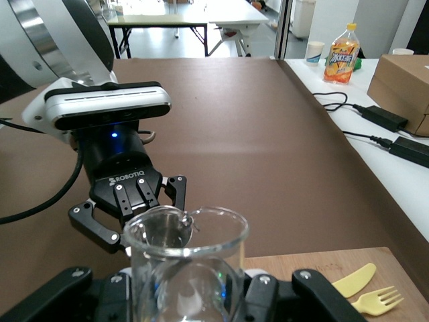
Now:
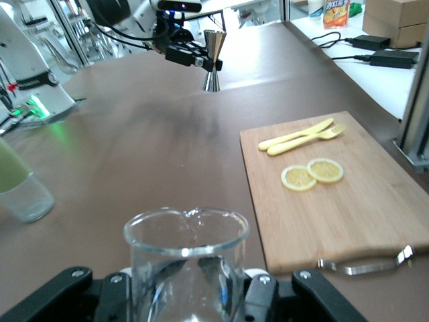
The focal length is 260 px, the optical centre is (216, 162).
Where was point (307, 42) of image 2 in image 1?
[308, 97]
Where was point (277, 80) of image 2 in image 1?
[278, 153]
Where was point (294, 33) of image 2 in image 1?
[292, 80]
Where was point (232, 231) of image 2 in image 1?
moved
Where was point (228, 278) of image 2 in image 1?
moved
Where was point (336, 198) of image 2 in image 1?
out of view
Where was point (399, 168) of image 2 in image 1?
out of view
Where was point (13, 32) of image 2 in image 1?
out of view
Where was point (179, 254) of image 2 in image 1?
moved
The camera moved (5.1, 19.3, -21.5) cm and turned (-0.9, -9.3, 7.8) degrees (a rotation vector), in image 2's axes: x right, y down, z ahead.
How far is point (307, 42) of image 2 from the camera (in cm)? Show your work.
Match in image 1: (308, 97)
Lens distortion: small
Corrected for the turn = (308, 97) rotated by (0.9, 9.3, -7.8) degrees = (348, 72)
Shift in x = 348 − 307 = 41 px
Pixels from centre = 348 − 216 = 132 px
Depth = (focal length × move right − pixels from centre × move ahead) ÷ shift = (260 × 5.1 − 132 × (-21.5)) ÷ 41 = (1326 − (-2838)) ÷ 41 = 4164 ÷ 41 = 101.6 cm
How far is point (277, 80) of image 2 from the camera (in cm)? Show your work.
Match in image 1: (278, 153)
Lens distortion: small
Corrected for the turn = (278, 153) rotated by (0.9, 9.3, -7.8) degrees = (323, 137)
Shift in y = 137 − 80 = 57 px
Pixels from centre = 137 − 162 = -25 px
Depth = (focal length × move down − pixels from centre × move ahead) ÷ shift = (260 × 19.3 − (-25) × (-21.5)) ÷ 57 = (5018 − 537.5) ÷ 57 = 4480.5 ÷ 57 = 78.6 cm
